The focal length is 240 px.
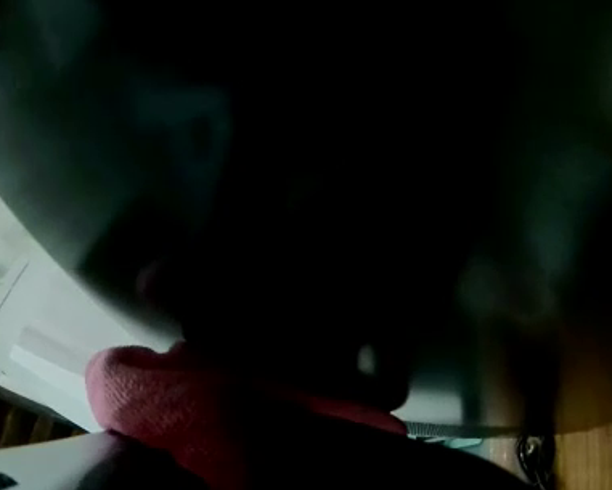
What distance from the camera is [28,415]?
629 millimetres

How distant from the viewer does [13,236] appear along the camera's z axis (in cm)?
83.4

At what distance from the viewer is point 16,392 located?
0.62m

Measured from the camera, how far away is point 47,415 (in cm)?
74.0

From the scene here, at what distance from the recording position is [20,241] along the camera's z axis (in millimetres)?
875

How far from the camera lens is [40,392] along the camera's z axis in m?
0.56
